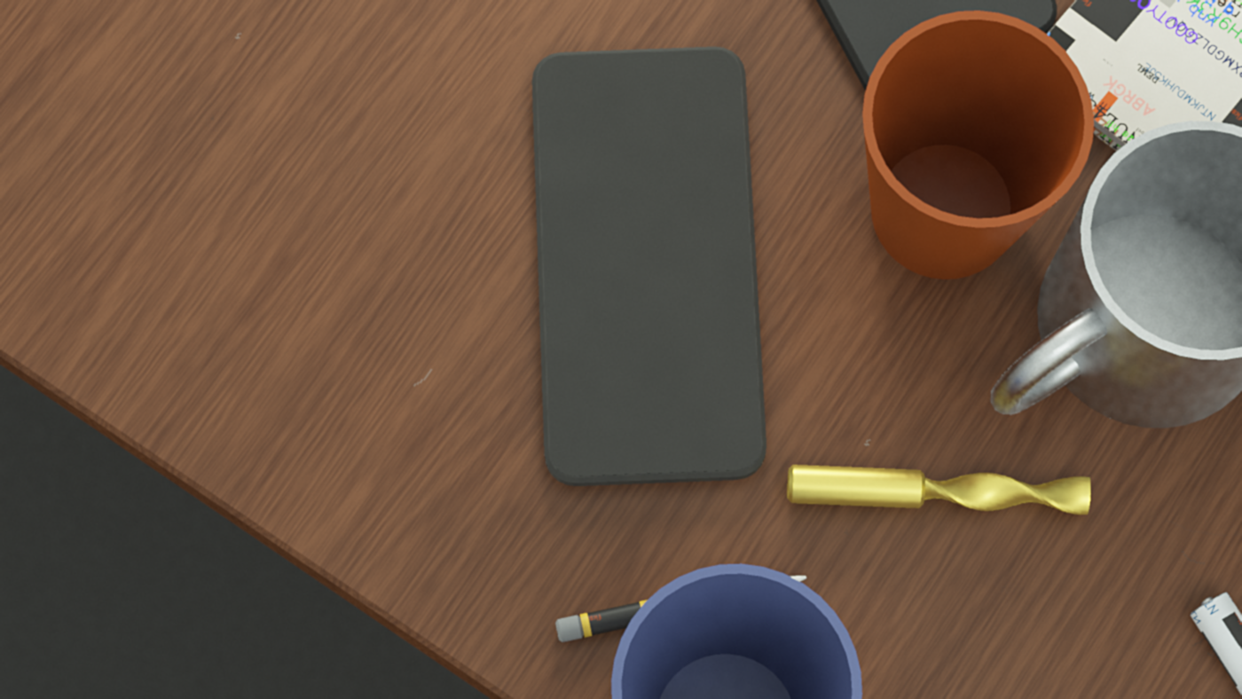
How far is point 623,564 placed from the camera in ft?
2.909

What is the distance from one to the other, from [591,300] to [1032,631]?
0.617 ft

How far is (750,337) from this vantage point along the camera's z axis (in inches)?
35.42

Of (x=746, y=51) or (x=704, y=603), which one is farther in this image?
(x=746, y=51)

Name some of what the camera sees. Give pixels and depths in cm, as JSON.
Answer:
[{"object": "phone", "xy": [647, 267], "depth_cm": 90.6}, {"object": "cup", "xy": [970, 139], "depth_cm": 91.6}]

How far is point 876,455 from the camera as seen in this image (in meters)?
0.897

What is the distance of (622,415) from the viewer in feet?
2.927

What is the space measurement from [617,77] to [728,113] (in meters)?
0.042

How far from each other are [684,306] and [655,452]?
0.053 m

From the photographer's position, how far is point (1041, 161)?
34.59 inches

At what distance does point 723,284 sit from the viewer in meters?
0.905

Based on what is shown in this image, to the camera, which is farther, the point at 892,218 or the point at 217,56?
the point at 217,56

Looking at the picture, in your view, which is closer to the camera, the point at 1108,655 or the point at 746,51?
the point at 1108,655

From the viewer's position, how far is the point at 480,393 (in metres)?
0.903

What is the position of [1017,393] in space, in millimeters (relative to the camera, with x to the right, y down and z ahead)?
(127, 14, 838)

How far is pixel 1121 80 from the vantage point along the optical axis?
0.922m

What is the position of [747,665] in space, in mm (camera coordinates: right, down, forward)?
(42, 106, 873)

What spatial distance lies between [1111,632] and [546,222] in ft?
0.784
